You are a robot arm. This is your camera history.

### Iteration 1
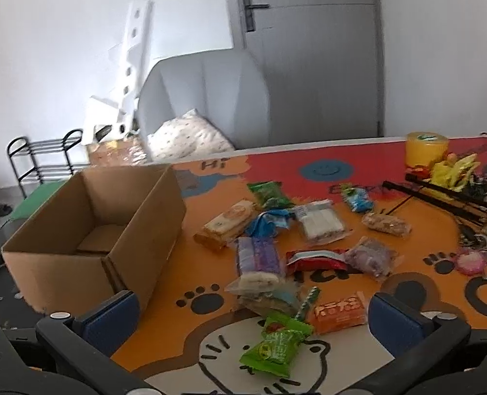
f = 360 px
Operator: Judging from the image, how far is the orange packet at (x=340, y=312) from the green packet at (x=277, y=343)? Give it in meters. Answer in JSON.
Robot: {"result_m": 0.07}
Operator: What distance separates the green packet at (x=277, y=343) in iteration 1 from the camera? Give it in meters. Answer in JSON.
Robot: {"result_m": 0.29}

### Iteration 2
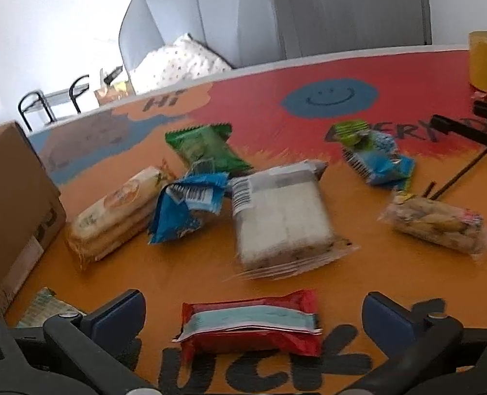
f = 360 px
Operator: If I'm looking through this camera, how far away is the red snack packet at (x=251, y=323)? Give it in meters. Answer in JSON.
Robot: {"result_m": 0.15}
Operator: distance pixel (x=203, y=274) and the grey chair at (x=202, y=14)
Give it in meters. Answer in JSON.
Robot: {"result_m": 0.94}
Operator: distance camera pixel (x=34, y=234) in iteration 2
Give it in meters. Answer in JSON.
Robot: {"result_m": 0.25}
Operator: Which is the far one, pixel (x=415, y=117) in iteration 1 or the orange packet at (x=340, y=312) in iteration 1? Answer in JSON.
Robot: {"result": "pixel (x=415, y=117) in iteration 1"}

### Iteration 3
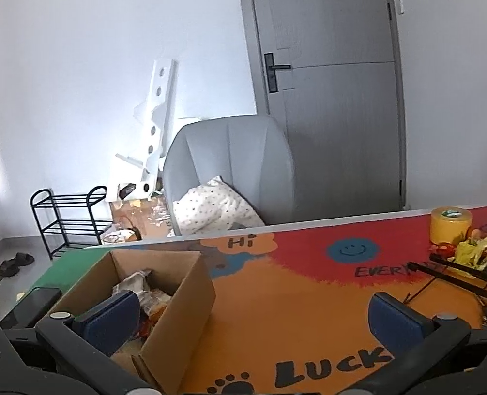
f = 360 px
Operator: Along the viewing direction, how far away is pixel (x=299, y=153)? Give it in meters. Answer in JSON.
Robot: {"result_m": 2.15}
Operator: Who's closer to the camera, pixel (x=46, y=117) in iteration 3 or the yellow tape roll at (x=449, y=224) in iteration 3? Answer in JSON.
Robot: {"result": "yellow tape roll at (x=449, y=224) in iteration 3"}
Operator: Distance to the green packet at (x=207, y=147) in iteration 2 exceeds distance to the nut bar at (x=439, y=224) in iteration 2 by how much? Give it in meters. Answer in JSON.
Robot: {"result_m": 0.10}
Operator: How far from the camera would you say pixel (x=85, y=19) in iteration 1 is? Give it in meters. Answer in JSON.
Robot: {"result_m": 1.90}
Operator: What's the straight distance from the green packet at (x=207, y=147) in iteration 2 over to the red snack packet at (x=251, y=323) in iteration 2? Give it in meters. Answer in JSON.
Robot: {"result_m": 0.15}
